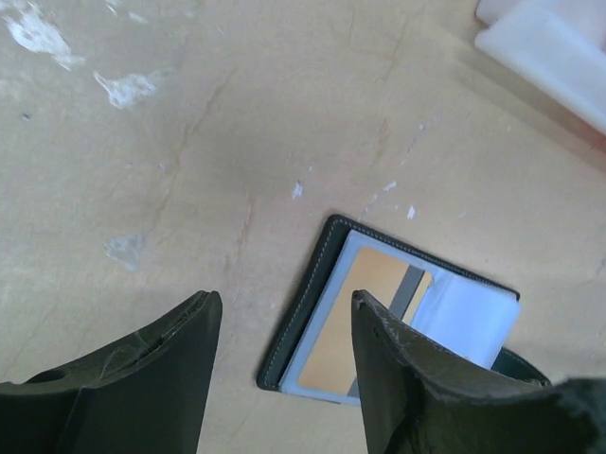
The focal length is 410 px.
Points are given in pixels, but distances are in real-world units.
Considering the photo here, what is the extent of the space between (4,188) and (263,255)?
0.11 m

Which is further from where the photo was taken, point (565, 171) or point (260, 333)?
point (565, 171)

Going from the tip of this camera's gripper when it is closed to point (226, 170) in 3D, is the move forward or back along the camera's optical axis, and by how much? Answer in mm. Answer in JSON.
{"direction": "forward", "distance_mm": 44}

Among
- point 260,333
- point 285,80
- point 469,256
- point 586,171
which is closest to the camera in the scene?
point 285,80

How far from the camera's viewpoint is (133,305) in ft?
0.63

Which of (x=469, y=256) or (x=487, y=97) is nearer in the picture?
(x=487, y=97)

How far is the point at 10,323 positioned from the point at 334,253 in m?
0.15

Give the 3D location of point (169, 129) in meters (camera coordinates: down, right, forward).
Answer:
(-0.043, -0.058, 0.179)

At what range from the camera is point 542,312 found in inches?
11.64

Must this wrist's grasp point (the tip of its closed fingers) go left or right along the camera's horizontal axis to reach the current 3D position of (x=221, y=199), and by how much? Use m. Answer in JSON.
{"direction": "left", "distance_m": 0.032}

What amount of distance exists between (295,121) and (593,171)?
8.75 inches

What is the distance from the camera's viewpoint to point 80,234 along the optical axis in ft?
0.58

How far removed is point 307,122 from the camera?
20.0 cm

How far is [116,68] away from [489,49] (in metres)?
0.17

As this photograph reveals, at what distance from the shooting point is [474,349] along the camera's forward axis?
0.27 metres

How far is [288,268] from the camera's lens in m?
0.21

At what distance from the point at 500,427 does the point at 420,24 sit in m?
0.21

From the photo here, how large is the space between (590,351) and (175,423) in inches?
14.15

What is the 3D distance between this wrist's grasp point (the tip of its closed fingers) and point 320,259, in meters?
0.07

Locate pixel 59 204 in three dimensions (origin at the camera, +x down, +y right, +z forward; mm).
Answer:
(-9, -103, 170)

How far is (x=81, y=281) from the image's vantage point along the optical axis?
7.11 inches

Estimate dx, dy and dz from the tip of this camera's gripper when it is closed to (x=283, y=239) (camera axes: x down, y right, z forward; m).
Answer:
(-0.020, -0.003, 0.062)

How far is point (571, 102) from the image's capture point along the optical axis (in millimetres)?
219

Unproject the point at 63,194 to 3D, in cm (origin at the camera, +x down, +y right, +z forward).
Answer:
(-1.4, -10.0, 17.0)

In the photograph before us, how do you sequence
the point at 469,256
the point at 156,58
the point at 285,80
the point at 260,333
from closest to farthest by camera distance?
the point at 156,58 → the point at 285,80 → the point at 260,333 → the point at 469,256

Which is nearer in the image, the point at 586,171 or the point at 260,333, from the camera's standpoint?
the point at 260,333

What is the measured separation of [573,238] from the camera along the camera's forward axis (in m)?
0.29
